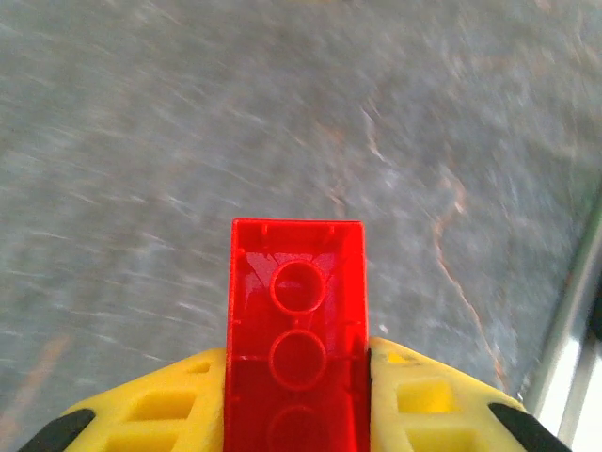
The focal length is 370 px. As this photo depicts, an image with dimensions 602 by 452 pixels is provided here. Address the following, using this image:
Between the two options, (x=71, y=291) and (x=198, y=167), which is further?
(x=198, y=167)

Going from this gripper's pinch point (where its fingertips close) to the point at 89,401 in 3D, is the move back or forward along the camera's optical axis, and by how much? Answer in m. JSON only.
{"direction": "back", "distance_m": 0.028}

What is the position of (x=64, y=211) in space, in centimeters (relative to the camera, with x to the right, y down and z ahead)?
(-11.9, -0.8, 18.9)

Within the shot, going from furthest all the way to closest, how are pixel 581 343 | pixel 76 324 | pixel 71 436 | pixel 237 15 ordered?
pixel 237 15 → pixel 581 343 → pixel 76 324 → pixel 71 436

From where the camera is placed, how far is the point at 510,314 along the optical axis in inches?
8.12

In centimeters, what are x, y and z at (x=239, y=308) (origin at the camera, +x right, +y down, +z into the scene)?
(-1.2, 1.8, 8.1)

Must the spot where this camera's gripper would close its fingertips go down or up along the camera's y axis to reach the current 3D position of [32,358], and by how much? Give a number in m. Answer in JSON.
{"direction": "down", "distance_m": 0.022}

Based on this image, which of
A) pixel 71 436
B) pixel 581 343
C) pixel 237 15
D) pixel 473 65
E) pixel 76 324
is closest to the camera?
pixel 71 436

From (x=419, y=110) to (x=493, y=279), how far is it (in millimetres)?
128

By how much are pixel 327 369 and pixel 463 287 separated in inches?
6.17

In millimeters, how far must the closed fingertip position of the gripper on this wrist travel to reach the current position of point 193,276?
107

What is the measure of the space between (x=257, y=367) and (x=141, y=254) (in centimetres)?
13.0

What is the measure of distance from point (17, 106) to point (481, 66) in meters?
0.33

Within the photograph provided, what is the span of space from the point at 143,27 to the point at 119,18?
18 mm

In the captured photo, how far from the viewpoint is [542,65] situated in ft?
1.04

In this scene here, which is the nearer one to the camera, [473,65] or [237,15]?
[237,15]

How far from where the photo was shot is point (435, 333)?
19.4 centimetres

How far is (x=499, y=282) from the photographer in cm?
21.4

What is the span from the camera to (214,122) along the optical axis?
23.0cm

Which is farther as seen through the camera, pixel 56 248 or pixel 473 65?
pixel 473 65

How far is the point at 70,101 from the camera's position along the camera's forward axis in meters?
0.22

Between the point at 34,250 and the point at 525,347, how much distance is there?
10.16 inches

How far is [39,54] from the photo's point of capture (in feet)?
0.76

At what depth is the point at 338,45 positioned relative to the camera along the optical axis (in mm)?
282

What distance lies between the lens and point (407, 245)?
21.5cm

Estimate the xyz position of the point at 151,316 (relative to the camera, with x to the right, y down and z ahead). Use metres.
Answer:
(-0.068, 0.042, 0.174)

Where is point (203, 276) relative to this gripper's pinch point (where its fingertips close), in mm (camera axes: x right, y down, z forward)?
(-48, -10, 93)
